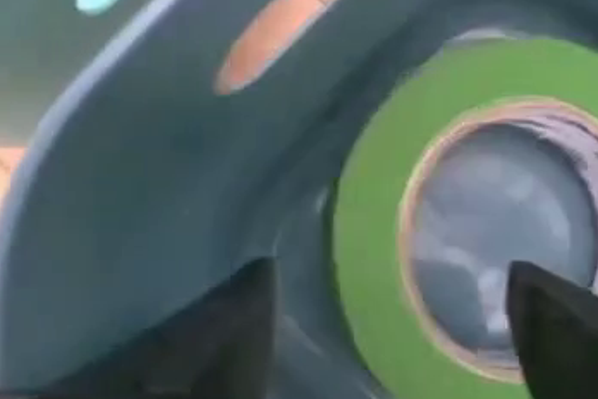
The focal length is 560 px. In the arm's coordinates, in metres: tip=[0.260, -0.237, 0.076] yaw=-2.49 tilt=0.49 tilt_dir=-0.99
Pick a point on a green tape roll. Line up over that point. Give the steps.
Green tape roll: pixel (375, 219)
Where the gripper would land: (371, 274)
Offset right in the picture ≈ 0.002 m
Offset up in the picture ≈ 0.015 m
Picture right, in the arm's axes = (cos(yaw), sin(yaw)) = (cos(-2.49), sin(-2.49)) = (-0.795, -0.606)
Picture up, in the arm's axes = (-sin(yaw), cos(yaw)) = (0.606, -0.795)
Move = offset right × picture right + offset up × picture up = 0.002 × (-0.795, -0.606) + 0.015 × (0.606, -0.795) = (0.007, -0.013) m
New position = tip + move = (0.260, -0.237) + (0.007, -0.013) = (0.267, -0.250) m
Length of the move = √(0.007² + (-0.013)²) = 0.015 m
Lined up to begin with (within 0.02 m)? 0.015 < 0.02, so yes
